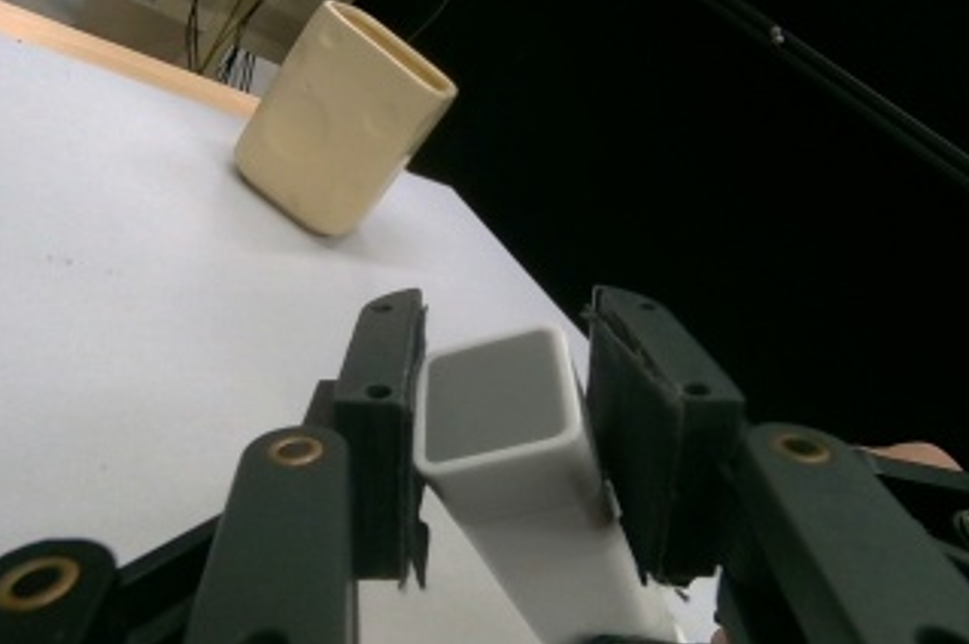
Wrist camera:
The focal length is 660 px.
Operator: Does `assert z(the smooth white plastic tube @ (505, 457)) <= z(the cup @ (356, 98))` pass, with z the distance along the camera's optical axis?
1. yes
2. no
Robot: 1.
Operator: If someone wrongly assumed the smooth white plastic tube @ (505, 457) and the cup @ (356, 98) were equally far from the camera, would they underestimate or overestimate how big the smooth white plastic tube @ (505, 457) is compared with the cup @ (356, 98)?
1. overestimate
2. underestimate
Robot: 1.
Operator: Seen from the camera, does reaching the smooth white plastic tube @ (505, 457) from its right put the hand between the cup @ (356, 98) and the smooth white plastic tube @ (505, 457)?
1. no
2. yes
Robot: 1.
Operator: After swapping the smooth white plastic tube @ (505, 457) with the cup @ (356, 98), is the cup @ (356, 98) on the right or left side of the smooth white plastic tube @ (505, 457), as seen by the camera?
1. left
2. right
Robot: 2.
